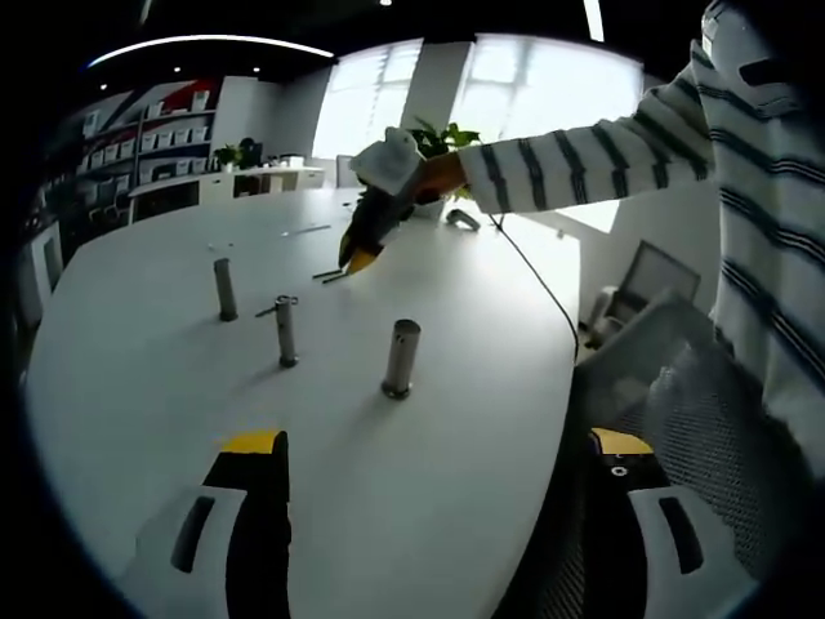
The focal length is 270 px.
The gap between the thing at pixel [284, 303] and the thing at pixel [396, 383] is 7.9 centimeters.
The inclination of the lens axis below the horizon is 30 degrees.
